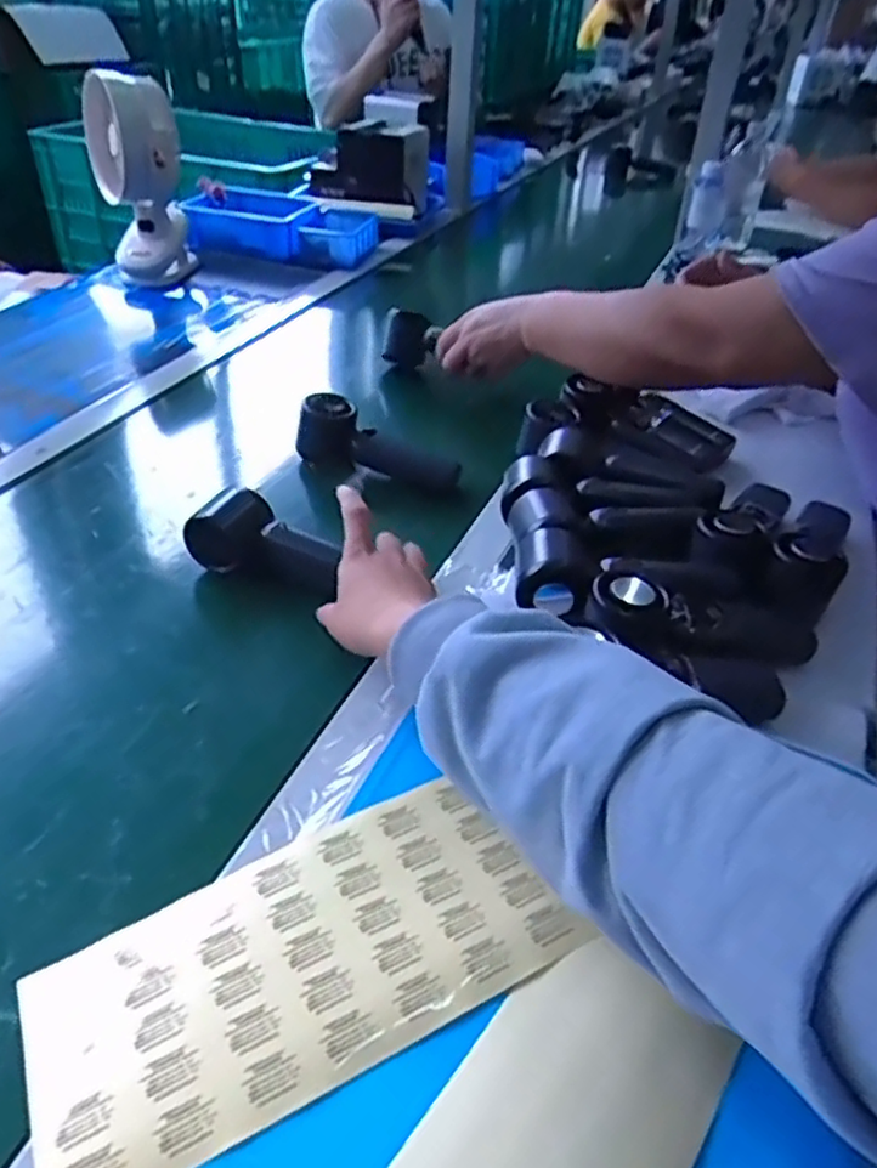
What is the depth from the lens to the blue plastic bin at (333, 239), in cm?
129.6
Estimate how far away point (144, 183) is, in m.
1.077
